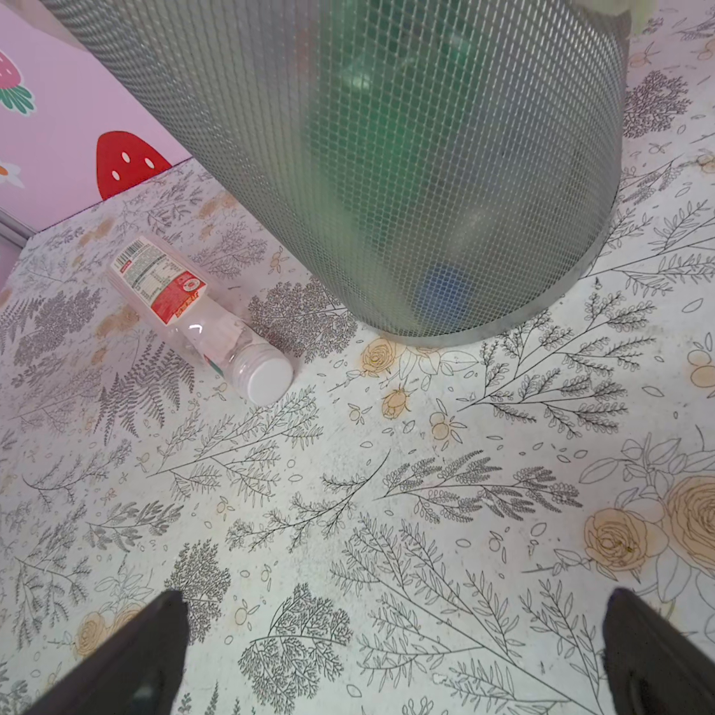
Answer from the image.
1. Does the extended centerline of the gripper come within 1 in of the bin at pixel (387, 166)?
Nope
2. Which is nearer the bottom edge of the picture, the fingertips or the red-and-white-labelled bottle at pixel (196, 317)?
The fingertips
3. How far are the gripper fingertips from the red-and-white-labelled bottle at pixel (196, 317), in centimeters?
29.1 cm
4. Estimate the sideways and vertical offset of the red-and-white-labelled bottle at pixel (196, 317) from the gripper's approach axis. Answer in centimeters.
Left: 14.8 cm and down: 2.5 cm
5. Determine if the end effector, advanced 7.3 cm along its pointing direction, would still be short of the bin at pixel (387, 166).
Yep
